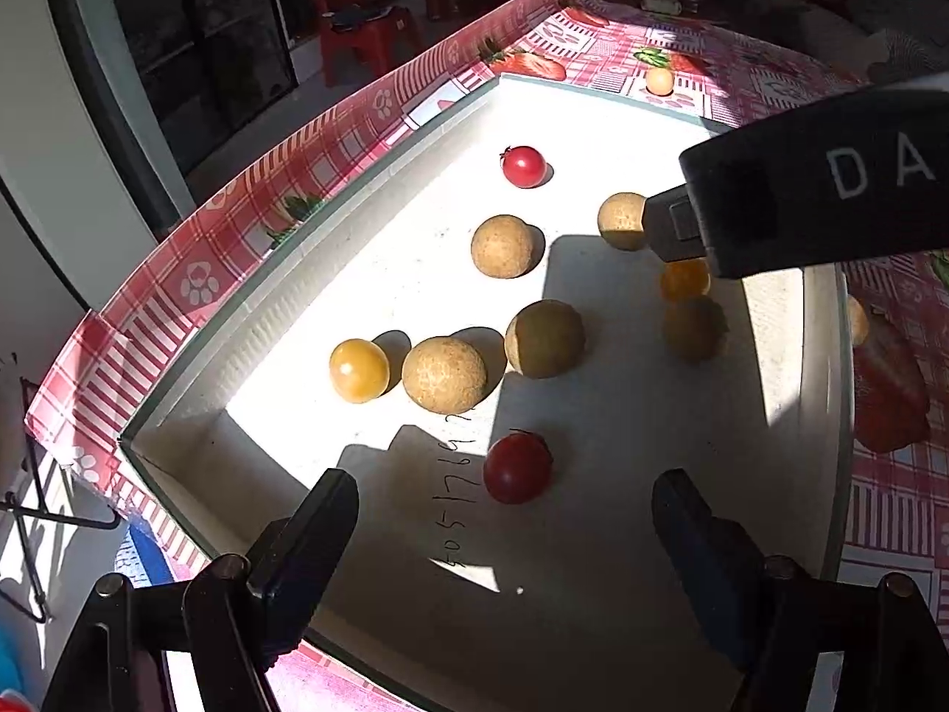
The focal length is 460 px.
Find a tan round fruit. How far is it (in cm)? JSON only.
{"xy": [546, 332], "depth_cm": 14.3}
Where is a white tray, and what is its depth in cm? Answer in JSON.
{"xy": [555, 639], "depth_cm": 10.7}
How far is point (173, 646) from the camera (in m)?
0.05
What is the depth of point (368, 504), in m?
0.13
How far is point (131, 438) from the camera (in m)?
0.11
